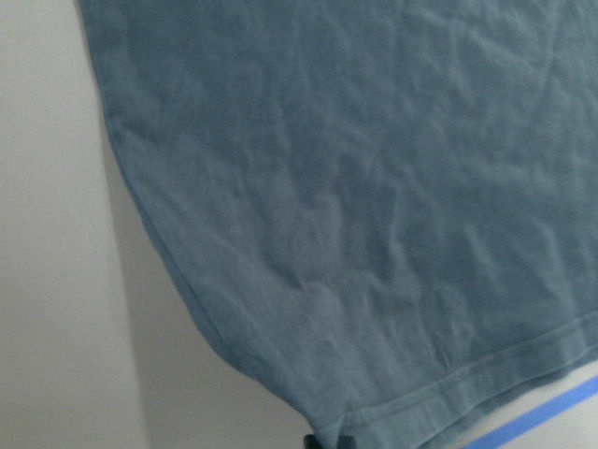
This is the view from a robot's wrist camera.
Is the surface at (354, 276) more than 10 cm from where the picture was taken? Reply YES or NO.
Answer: YES.
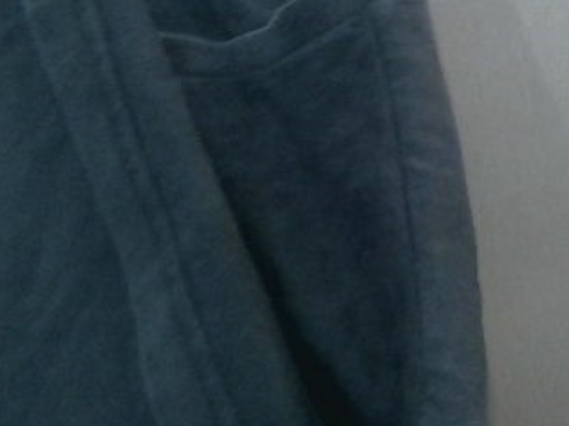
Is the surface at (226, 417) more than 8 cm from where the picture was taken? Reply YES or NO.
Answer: YES.
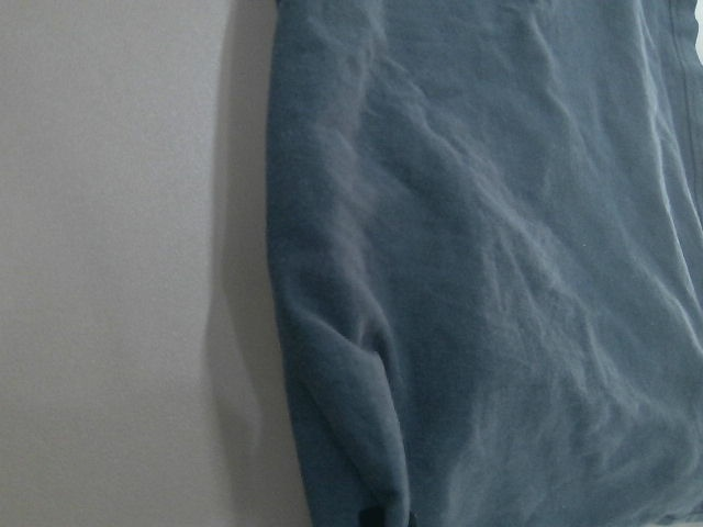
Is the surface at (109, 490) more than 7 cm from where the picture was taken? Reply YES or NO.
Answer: YES.
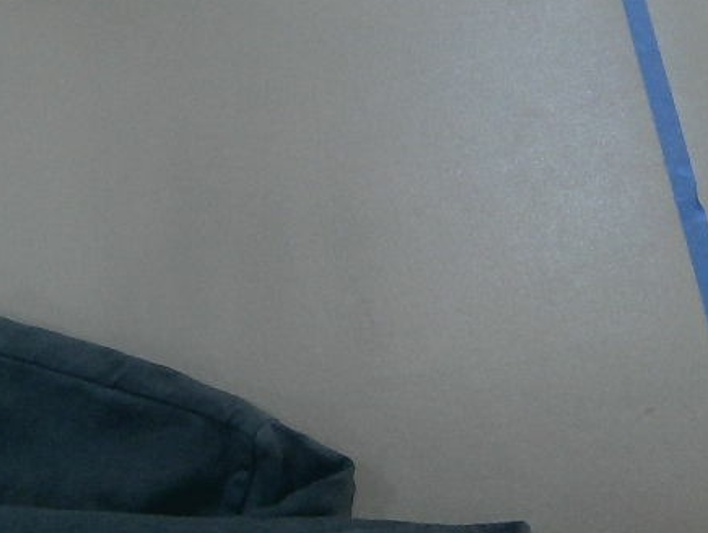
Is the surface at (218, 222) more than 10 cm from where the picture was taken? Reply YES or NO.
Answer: YES.
